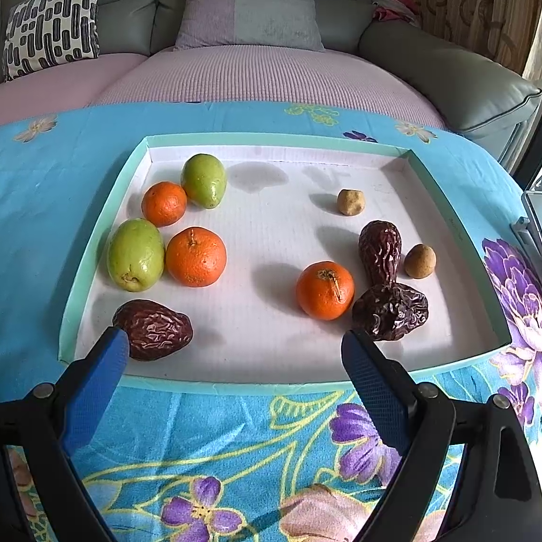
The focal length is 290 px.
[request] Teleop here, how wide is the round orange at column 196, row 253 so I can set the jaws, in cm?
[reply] I'd estimate 3.8 centimeters.
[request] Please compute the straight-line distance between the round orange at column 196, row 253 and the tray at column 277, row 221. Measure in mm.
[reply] Estimated: 86 millimeters.
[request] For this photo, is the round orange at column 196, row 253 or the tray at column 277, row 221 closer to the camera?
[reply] The round orange is nearer the lens.
